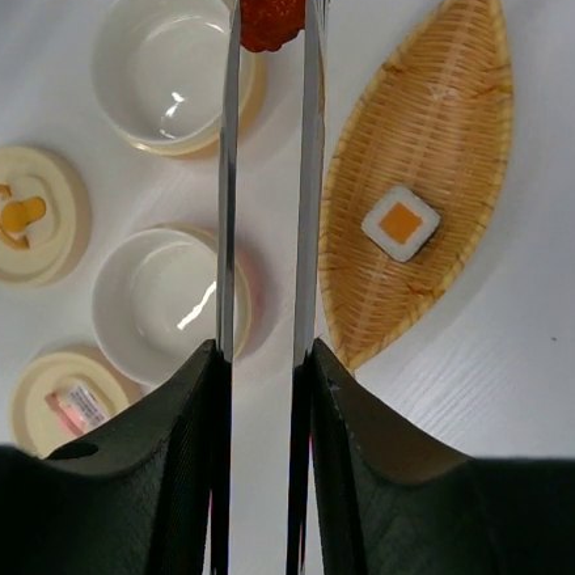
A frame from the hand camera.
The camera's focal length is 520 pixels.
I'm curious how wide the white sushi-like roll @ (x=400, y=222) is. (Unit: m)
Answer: 0.039 metres
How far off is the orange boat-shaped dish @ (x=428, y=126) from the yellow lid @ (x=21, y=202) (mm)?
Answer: 315 millimetres
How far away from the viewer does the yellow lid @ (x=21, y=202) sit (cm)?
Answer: 40.6 centimetres
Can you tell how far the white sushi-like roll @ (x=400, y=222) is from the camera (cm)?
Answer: 33.5 centimetres
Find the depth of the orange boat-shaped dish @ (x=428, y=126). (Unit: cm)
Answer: 34.8 centimetres
